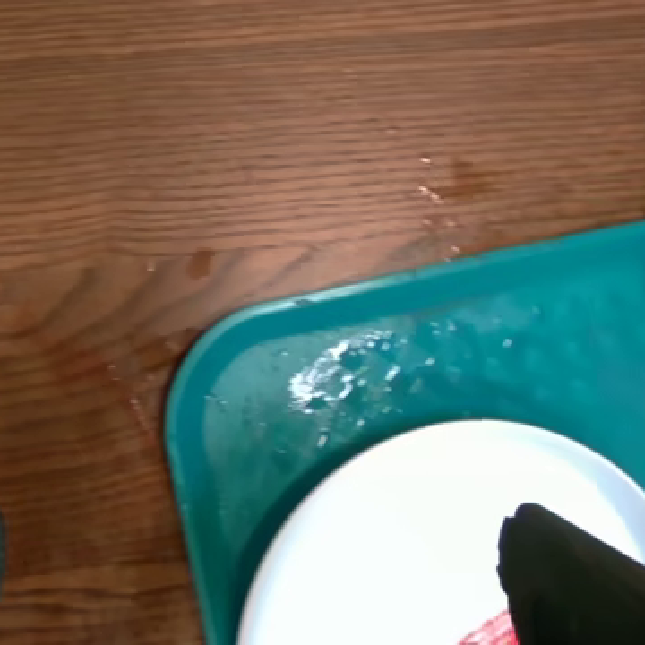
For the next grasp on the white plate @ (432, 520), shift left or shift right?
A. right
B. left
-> A. right
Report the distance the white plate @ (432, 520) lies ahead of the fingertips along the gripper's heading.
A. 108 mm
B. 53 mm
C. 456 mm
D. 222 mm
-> A. 108 mm
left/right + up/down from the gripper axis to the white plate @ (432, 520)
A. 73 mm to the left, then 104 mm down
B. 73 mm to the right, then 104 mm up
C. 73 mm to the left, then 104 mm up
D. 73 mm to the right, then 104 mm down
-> D. 73 mm to the right, then 104 mm down
